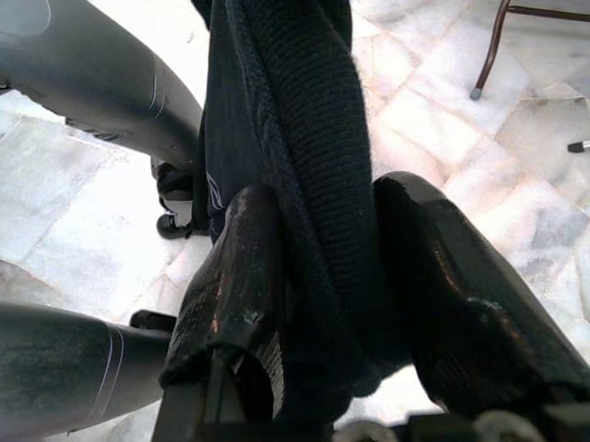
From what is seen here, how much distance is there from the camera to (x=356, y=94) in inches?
2.74

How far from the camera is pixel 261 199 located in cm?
7.4

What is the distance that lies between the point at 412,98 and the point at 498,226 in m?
0.408

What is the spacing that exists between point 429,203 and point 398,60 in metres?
1.094

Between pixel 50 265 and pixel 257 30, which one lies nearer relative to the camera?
pixel 257 30

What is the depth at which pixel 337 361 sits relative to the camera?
0.078 metres

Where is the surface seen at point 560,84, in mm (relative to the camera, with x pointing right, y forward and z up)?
(777, 1071, 382)

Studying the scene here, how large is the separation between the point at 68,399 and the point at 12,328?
0.227ft

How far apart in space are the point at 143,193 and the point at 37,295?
12.48 inches

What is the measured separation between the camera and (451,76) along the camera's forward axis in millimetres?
1040

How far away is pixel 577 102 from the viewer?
41.73 inches

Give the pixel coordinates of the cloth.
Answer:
[313, 157]

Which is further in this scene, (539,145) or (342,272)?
(539,145)

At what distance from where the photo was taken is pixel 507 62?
1.072 metres

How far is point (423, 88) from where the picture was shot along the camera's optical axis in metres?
1.019

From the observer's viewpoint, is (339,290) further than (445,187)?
No

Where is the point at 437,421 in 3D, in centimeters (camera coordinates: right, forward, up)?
(2.4, 6.1, -3.4)

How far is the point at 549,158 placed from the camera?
1001mm
